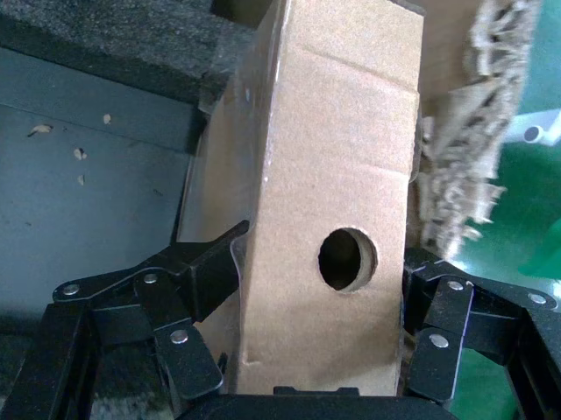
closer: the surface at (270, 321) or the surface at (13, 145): surface at (270, 321)
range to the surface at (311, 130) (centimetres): 11.8
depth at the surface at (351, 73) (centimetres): 12.2
